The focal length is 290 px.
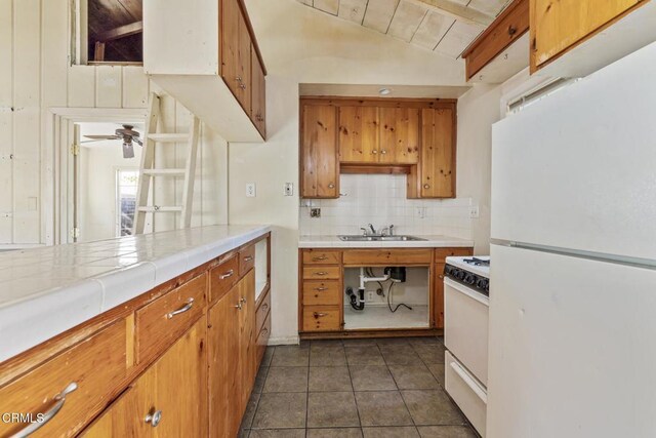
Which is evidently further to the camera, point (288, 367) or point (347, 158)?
point (347, 158)

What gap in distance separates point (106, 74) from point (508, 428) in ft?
10.9

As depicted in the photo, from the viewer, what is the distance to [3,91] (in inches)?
89.4

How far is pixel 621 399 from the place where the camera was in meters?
0.62

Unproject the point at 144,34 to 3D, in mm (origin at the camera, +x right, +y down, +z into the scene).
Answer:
(-777, -780, 1213)

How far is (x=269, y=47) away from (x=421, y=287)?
274cm

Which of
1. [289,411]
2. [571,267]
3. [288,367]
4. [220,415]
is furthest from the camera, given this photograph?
[288,367]

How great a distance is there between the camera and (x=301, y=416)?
1.56 meters

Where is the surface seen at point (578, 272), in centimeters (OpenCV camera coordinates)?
(63, 13, 72)

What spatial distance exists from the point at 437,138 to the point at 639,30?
6.58 ft

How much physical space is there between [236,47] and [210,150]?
111 centimetres

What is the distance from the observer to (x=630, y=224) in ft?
2.00

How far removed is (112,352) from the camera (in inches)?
20.6

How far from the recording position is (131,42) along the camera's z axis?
3.16m

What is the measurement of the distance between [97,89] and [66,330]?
2702 millimetres

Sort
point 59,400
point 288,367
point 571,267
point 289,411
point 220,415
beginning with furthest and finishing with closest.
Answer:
1. point 288,367
2. point 289,411
3. point 220,415
4. point 571,267
5. point 59,400

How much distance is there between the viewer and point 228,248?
1163 mm

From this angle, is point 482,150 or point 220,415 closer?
point 220,415

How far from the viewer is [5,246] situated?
2.28m

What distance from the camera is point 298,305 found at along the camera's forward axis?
7.97 feet

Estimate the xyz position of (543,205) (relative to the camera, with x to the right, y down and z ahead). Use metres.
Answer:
(0.63, -0.04, 0.84)

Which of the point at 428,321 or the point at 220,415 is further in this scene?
the point at 428,321

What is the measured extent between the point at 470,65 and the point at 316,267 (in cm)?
197
